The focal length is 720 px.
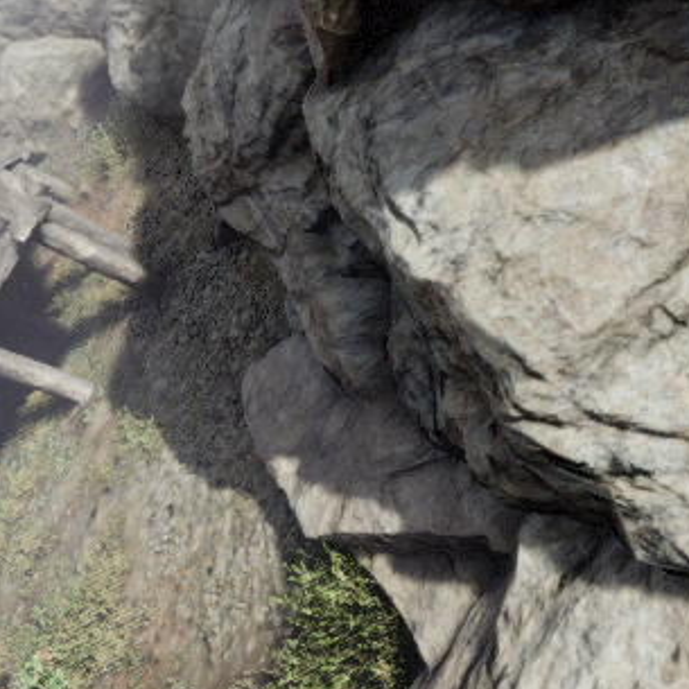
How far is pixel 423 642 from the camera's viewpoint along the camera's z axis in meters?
6.10

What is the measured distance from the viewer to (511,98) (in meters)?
4.18

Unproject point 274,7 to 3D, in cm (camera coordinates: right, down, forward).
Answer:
(-71, -354, 739)

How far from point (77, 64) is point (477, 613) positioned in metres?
19.7

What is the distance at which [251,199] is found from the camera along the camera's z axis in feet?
27.9

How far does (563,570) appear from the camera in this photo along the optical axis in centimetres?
476

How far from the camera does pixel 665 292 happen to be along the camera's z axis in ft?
12.2

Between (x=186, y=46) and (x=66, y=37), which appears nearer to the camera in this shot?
(x=186, y=46)

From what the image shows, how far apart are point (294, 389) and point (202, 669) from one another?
127 inches

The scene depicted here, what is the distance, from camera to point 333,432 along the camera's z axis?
7.67 m

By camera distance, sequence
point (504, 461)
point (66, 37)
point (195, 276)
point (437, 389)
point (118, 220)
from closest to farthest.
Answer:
1. point (504, 461)
2. point (437, 389)
3. point (195, 276)
4. point (118, 220)
5. point (66, 37)

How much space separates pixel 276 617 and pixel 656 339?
5.86 m

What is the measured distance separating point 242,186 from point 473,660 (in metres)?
5.52

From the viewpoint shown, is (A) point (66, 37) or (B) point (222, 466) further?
(A) point (66, 37)

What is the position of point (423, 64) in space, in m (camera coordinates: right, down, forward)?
(0.54, -1.90, 4.67)

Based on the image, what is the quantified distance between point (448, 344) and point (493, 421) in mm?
699

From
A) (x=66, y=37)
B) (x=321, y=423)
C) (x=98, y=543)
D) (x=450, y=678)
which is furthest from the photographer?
(x=66, y=37)

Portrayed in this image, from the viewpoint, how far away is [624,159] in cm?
383

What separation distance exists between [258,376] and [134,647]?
3.65 m

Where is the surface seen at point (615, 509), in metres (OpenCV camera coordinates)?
(1.56, 0.93, 4.09)

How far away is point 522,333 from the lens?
13.1ft

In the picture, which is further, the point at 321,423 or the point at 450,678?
the point at 321,423

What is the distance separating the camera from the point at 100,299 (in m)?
14.5
